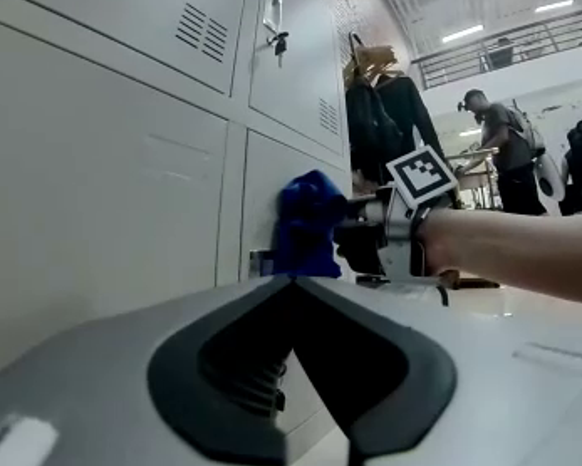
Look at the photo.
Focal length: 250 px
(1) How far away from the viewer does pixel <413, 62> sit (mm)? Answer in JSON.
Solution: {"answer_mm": 3855}
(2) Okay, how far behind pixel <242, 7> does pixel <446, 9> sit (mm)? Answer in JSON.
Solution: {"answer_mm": 2717}
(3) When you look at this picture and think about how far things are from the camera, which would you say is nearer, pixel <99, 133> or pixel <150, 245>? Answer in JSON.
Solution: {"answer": "pixel <99, 133>"}
